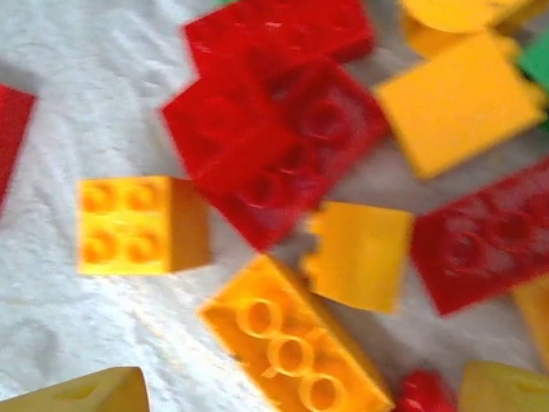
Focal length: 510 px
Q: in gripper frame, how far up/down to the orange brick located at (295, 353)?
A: down 1.9 inches
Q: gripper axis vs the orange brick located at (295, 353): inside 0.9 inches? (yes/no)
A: no
